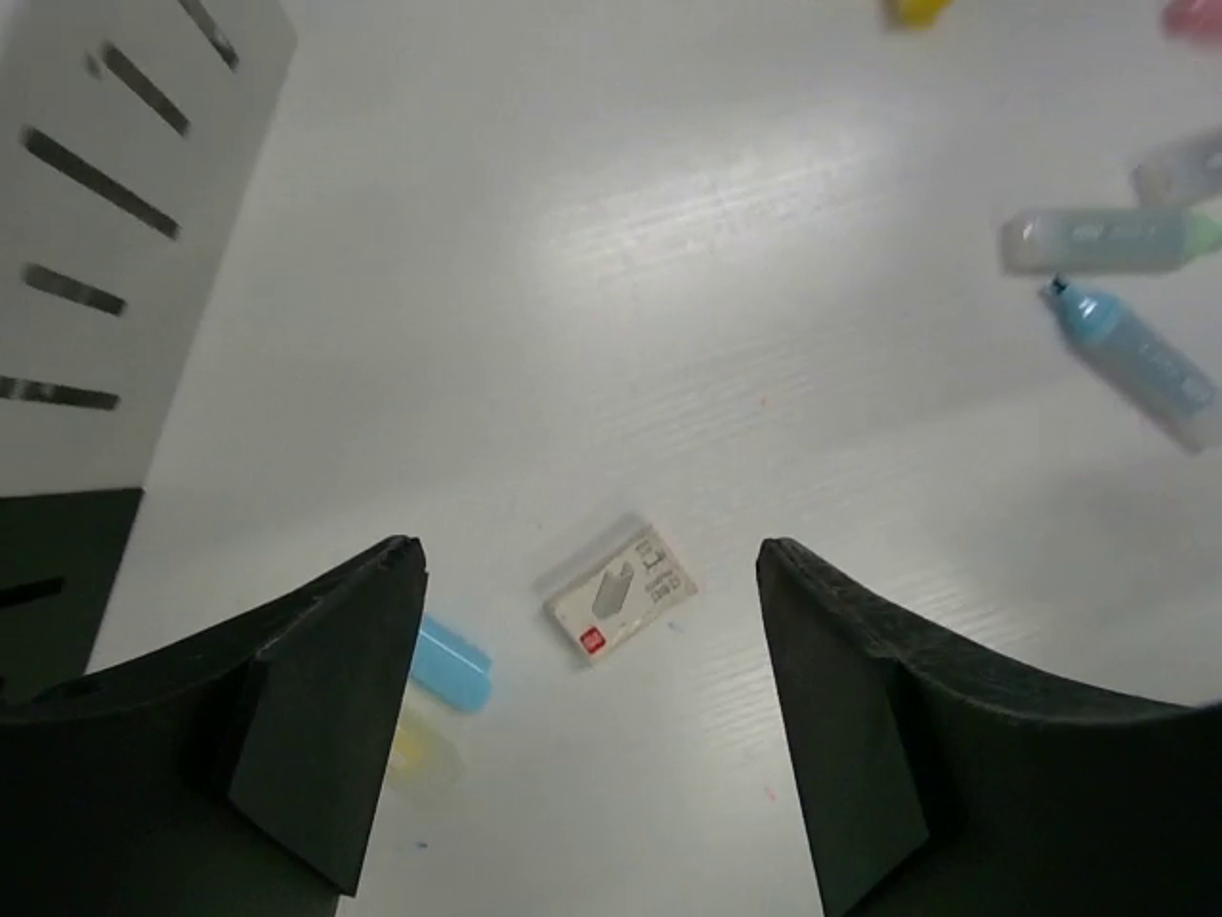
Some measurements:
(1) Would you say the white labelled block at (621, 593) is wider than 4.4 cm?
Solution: No
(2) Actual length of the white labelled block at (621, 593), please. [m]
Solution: Approximately 0.051 m.
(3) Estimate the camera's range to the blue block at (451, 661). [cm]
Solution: Somewhere near 28.4 cm.
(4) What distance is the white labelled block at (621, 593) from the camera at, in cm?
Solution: The camera is 28.9 cm from the white labelled block at (621, 593).
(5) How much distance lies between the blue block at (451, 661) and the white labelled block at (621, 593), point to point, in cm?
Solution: I get 7.0 cm.
